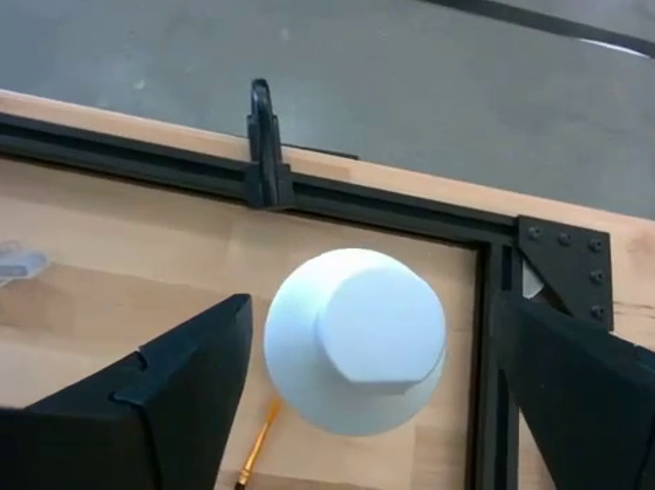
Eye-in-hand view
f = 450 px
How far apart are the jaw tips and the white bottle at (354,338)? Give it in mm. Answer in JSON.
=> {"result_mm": 21}
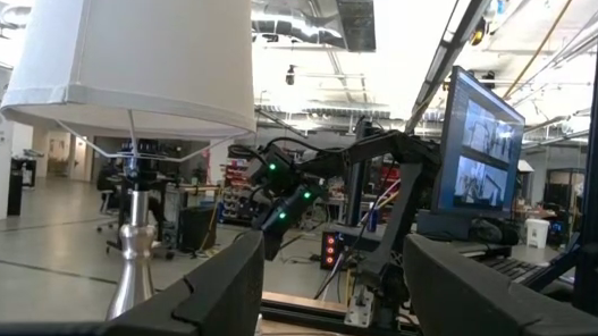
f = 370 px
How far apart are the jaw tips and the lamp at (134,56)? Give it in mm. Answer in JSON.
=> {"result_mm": 319}
